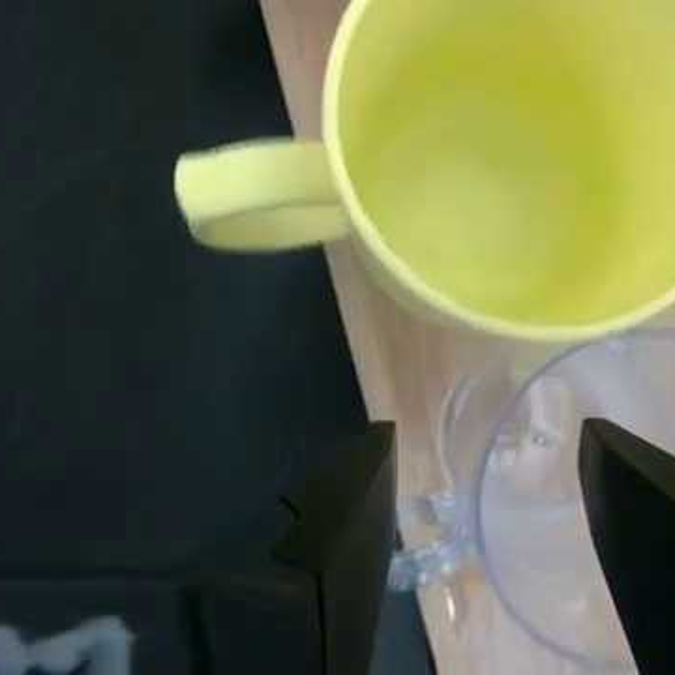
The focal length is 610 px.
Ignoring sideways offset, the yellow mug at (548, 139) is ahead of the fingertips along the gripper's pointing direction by 10.2 centimetres.
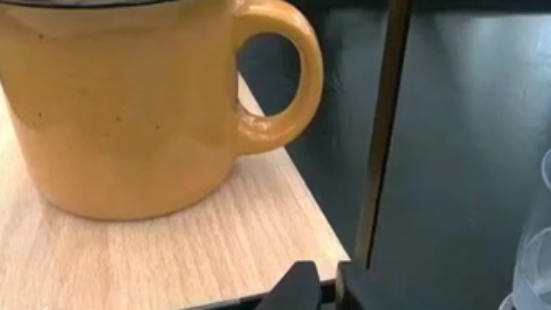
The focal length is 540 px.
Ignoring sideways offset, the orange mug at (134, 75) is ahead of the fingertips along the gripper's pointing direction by 9.9 centimetres.
